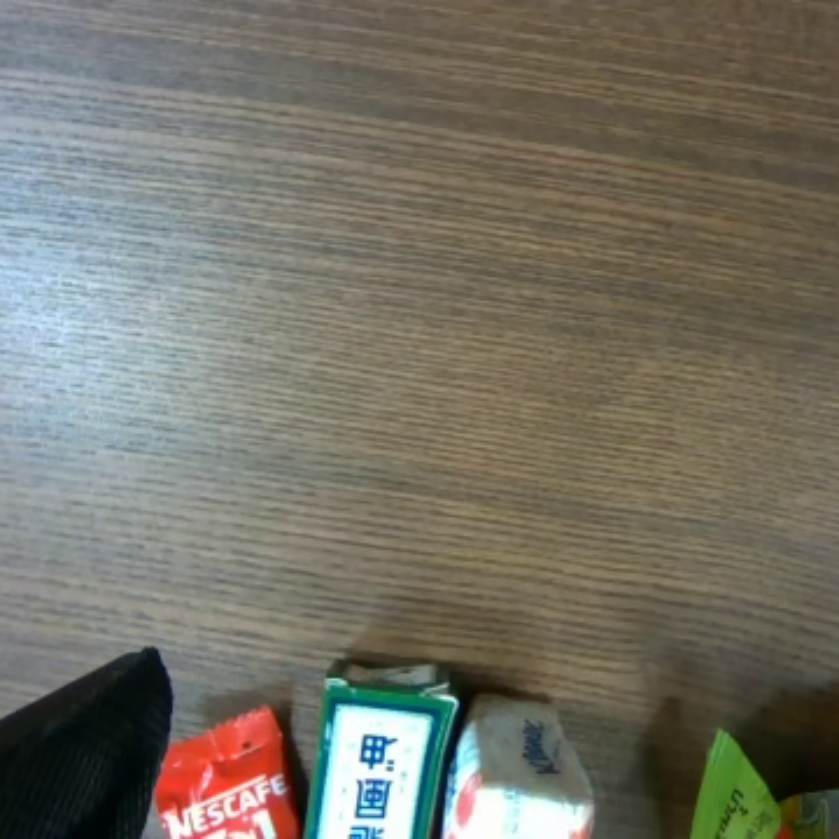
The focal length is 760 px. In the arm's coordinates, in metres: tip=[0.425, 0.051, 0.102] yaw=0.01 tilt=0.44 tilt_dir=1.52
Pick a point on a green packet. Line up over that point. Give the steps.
Green packet: pixel (728, 802)
Where the gripper would land: (521, 548)
Error right in the image ≈ 0.050 m
Error up in the image ≈ -0.059 m
Image right, in the arm's axes = (cos(yaw), sin(yaw)) = (cos(0.01), sin(0.01)) = (1.000, 0.010)
Image up, in the arm's axes = (-sin(yaw), cos(yaw)) = (-0.010, 1.000)
Move = error right × image right + error up × image up = 0.050 × (1.000, 0.010) + (-0.059) × (-0.010, 1.000) = (0.051, -0.058) m
New position = tip + move = (0.425, 0.051) + (0.051, -0.058) = (0.476, -0.007) m
Distance to move = √(0.051² + (-0.058)²) = 0.077 m
Already lined up (within 0.02 m)? 0.077 ≥ 0.02, so no
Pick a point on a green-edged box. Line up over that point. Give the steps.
Green-edged box: pixel (390, 707)
Where the gripper would land: (521, 548)
Error right in the image ≈ -0.031 m
Error up in the image ≈ -0.035 m
Image right, in the arm's axes = (cos(yaw), sin(yaw)) = (cos(0.01), sin(0.01)) = (1.000, 0.010)
Image up, in the arm's axes = (-sin(yaw), cos(yaw)) = (-0.010, 1.000)
Move = error right × image right + error up × image up = -0.031 × (1.000, 0.010) + (-0.035) × (-0.010, 1.000) = (-0.031, -0.035) m
New position = tip + move = (0.425, 0.051) + (-0.031, -0.035) = (0.394, 0.016) m
Distance to move = √((-0.031)² + (-0.035)²) = 0.047 m
Already lined up (within 0.02 m)? 0.047 ≥ 0.02, so no
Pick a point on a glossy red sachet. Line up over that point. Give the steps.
Glossy red sachet: pixel (224, 791)
Where the gripper would land: (521, 548)
Error right in the image ≈ -0.077 m
Error up in the image ≈ -0.062 m
Image right, in the arm's axes = (cos(yaw), sin(yaw)) = (cos(0.01), sin(0.01)) = (1.000, 0.010)
Image up, in the arm's axes = (-sin(yaw), cos(yaw)) = (-0.010, 1.000)
Move = error right × image right + error up × image up = -0.077 × (1.000, 0.010) + (-0.062) × (-0.010, 1.000) = (-0.076, -0.063) m
New position = tip + move = (0.425, 0.051) + (-0.076, -0.063) = (0.349, -0.012) m
Distance to move = √((-0.076)² + (-0.063)²) = 0.099 m
Already lined up (within 0.02 m)? 0.099 ≥ 0.02, so no
